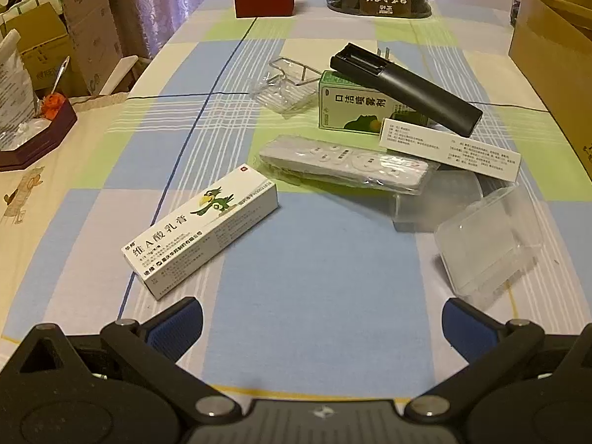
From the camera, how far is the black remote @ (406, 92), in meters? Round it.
0.32 m
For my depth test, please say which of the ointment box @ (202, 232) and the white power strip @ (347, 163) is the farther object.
the white power strip
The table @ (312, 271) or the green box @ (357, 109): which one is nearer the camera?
the table
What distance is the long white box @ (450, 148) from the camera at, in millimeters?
282 mm
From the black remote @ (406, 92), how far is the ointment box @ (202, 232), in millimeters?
215 mm
